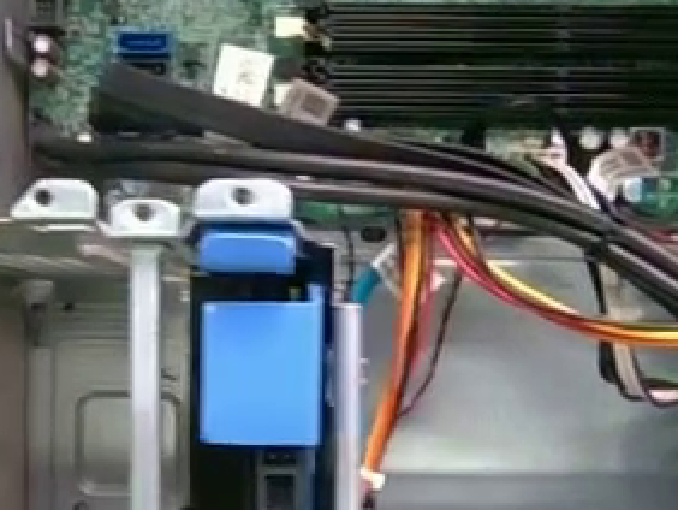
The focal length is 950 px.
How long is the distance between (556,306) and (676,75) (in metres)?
0.117

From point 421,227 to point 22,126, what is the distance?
0.139 meters

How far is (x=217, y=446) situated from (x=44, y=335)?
168mm

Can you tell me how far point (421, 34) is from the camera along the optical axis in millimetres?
318

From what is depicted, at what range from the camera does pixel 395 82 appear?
317 millimetres

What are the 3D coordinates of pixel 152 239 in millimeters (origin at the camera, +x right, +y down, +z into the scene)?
(-34, -3, 174)

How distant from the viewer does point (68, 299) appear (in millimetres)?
322

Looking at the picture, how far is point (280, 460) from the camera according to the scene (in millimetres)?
175

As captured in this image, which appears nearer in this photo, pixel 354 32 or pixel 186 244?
pixel 186 244

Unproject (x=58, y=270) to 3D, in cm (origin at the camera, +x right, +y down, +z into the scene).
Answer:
(-8.5, 0.5, 28.6)

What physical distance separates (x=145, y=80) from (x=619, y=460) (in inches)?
8.05

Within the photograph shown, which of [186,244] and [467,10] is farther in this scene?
[467,10]

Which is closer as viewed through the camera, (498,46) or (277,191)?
(277,191)

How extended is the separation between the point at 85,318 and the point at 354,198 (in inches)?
4.84

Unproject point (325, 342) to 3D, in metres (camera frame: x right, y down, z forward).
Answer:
(-0.003, 0.017, 0.181)

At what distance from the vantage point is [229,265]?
0.561ft

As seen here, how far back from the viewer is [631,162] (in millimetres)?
307

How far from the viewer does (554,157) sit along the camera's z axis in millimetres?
300

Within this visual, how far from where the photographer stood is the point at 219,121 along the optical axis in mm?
250

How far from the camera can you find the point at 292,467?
175mm

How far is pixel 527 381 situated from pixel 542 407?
0.41 inches
